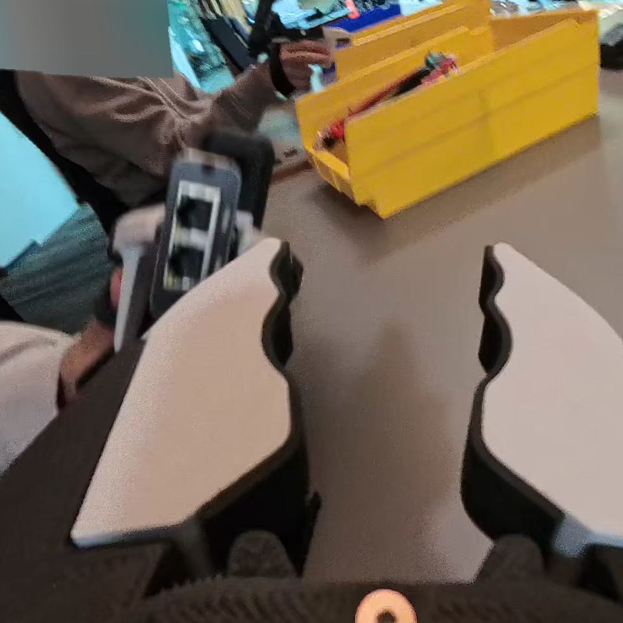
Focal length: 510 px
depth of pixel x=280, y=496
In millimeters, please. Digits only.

76

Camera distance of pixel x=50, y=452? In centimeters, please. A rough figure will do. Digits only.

8

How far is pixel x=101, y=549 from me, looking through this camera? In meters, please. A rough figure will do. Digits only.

0.07

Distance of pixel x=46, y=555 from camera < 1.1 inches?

No

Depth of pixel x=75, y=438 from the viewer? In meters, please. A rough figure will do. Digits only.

0.08

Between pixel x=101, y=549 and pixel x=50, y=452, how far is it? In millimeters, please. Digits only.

19

